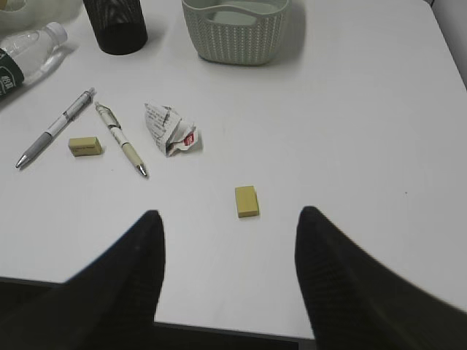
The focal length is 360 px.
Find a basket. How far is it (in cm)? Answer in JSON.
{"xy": [233, 29], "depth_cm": 47.5}
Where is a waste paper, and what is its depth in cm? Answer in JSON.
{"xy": [171, 129], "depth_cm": 42.0}
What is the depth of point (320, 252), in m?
0.095
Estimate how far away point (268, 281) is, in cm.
33.5
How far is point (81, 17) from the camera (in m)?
0.618
